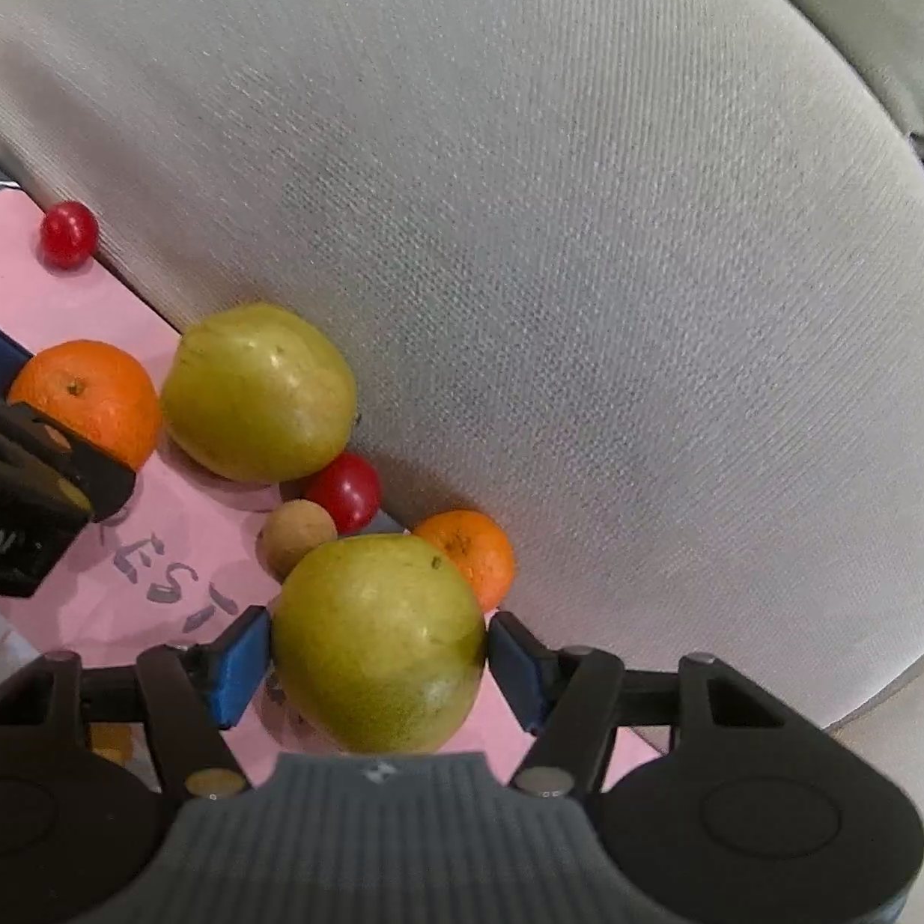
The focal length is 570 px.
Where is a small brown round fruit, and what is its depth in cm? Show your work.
Pixel: (296, 526)
Edge pixels: (260, 559), (324, 509)
Apparent size = sqrt((324 - 260)**2 + (559 - 509)**2) = 81 px
Actual size ~ 2.9 cm
Depth = focal length * actual size / apparent size = 570 * 2.9 / 81 = 20.4 cm
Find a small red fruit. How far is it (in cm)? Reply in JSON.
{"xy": [67, 229], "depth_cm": 20.3}
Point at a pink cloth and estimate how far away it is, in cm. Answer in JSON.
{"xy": [184, 537], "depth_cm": 18.5}
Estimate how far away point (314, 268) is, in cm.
20.1
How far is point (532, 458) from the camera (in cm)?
20.8
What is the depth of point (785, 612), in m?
0.197
